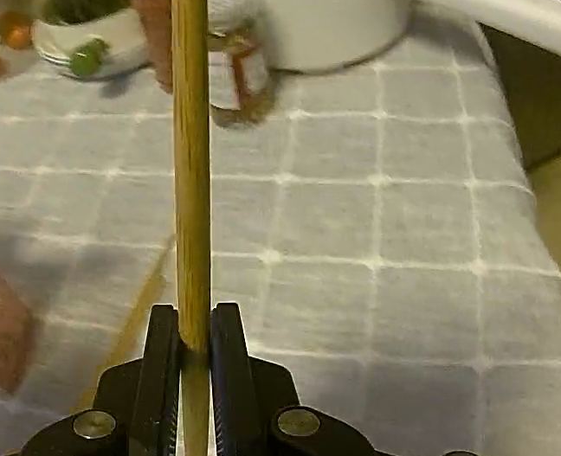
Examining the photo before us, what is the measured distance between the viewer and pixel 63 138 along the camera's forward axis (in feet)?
1.530

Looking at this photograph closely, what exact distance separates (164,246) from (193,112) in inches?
11.63

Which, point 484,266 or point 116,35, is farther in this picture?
point 116,35

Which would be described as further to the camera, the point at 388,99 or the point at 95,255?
the point at 388,99

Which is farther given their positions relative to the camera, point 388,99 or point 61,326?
point 388,99

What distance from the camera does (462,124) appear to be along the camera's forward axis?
16.50 inches

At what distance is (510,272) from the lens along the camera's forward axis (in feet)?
1.100

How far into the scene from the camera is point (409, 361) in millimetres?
310

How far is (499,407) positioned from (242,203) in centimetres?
23.3

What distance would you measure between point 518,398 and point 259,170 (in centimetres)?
25.5

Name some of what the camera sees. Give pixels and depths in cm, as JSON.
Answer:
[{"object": "grey checked tablecloth", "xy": [411, 200], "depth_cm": 38.2}]

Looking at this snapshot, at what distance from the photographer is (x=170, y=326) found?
0.371ft

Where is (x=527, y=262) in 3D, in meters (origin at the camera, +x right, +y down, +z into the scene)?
(0.170, 0.026, 0.337)

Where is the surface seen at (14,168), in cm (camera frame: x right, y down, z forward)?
(-24.5, -5.3, 44.8)

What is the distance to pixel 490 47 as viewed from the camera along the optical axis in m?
0.558

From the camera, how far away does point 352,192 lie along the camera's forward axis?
1.290 ft

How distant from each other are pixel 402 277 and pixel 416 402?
0.087m

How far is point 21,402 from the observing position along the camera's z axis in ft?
1.021
